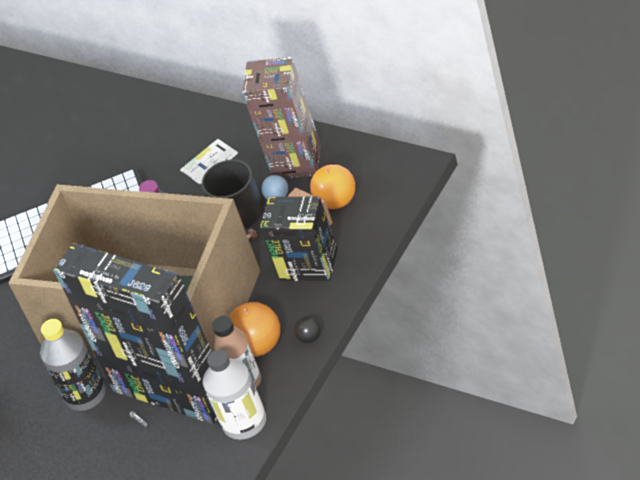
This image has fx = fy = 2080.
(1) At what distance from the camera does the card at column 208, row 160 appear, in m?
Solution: 3.45
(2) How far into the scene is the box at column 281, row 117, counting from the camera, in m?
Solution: 3.28
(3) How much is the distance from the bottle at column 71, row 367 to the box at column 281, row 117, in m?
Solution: 0.53
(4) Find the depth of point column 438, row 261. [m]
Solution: 3.88
